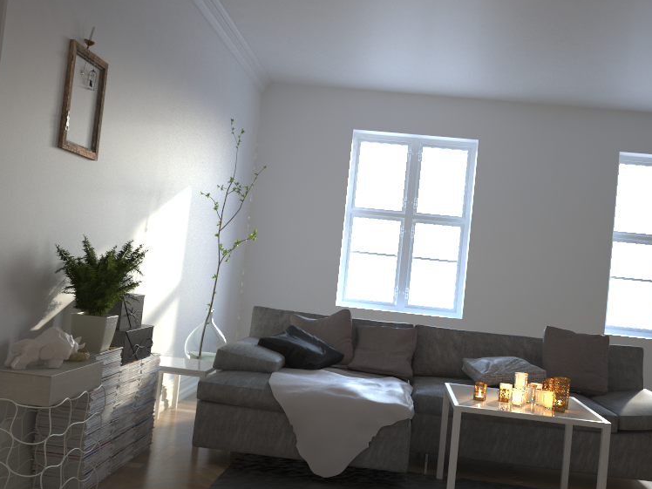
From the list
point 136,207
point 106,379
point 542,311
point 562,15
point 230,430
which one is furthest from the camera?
point 542,311

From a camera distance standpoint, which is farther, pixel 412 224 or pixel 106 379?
pixel 412 224

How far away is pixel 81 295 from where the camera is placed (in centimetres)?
334

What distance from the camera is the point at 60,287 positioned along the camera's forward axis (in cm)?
345

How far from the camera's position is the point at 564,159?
7270mm

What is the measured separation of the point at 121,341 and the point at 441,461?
177 centimetres

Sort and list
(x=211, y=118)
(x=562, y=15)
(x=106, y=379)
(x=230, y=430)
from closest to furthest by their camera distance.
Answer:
(x=106, y=379), (x=230, y=430), (x=562, y=15), (x=211, y=118)

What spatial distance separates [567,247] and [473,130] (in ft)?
4.61

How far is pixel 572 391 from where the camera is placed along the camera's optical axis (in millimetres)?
4880

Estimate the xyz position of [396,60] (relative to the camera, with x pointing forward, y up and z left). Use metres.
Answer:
(6.30, 1.51, -0.57)

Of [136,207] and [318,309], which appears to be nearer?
[136,207]

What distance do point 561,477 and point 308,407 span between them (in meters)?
1.40

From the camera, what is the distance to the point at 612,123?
23.8ft

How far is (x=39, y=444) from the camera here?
10.7ft

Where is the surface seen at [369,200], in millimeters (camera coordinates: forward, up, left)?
(7679, 434, -429)

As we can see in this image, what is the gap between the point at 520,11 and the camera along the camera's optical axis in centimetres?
488

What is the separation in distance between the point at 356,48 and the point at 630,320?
148 inches

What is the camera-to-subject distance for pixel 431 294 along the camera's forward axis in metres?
7.59

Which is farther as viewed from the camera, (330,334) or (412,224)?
(412,224)

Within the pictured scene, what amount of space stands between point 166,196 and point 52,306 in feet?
5.17

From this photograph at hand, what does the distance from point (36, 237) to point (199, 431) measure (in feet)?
4.32

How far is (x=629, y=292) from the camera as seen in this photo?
24.3 ft

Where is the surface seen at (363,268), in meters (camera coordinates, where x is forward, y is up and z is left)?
(7.66, -0.24, -0.37)
